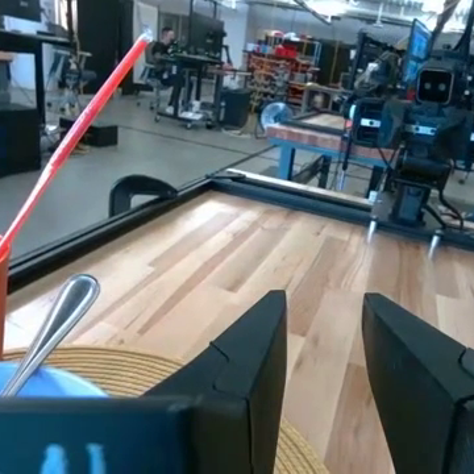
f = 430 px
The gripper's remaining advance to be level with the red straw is 17.3 centimeters.
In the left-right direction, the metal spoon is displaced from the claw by 13.2 centimeters to the left.
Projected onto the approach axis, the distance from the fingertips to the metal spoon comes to 12.3 centimeters.
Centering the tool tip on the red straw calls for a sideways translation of 13.5 centimeters to the left.
